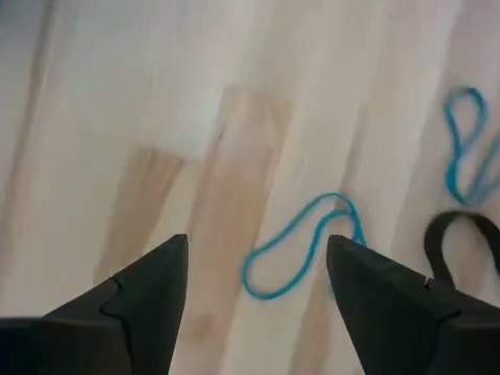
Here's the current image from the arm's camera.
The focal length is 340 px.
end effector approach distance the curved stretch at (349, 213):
10.8 cm
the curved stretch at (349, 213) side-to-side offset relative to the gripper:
Right: 6.9 cm
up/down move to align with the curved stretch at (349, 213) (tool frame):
Down: 3.5 cm
